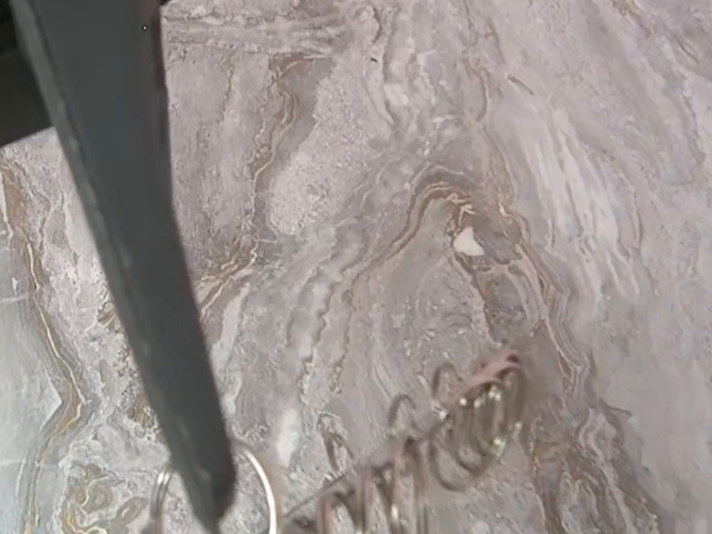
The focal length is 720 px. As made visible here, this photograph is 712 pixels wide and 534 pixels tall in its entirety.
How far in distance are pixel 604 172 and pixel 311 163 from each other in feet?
0.661

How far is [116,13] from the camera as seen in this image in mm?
68

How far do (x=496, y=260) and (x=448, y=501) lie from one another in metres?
0.158

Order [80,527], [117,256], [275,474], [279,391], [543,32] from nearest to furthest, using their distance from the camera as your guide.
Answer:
1. [117,256]
2. [80,527]
3. [275,474]
4. [279,391]
5. [543,32]

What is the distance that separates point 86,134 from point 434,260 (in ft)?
1.484

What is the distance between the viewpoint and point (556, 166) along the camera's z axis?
0.569 m

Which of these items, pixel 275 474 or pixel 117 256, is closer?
pixel 117 256

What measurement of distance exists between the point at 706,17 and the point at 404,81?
0.247 metres

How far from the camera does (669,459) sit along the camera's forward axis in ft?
1.555

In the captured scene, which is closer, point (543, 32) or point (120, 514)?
point (120, 514)

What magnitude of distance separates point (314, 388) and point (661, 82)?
0.357 m

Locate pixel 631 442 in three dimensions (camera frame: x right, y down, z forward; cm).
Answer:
(14.8, 9.5, 47.4)

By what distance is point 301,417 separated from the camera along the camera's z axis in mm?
443

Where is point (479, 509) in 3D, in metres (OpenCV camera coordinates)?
(0.062, 0.127, 0.438)

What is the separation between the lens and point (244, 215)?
0.505 meters

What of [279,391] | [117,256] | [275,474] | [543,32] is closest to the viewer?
[117,256]

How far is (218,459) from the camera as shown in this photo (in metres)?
0.070

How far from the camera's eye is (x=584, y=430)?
473 mm

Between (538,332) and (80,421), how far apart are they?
28.9cm

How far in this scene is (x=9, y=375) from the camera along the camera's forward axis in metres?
0.418

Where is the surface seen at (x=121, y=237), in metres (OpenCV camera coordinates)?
(-0.022, -0.003, 0.066)

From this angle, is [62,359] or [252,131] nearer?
[62,359]

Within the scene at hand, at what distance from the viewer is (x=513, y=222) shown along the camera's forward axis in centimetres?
53.9
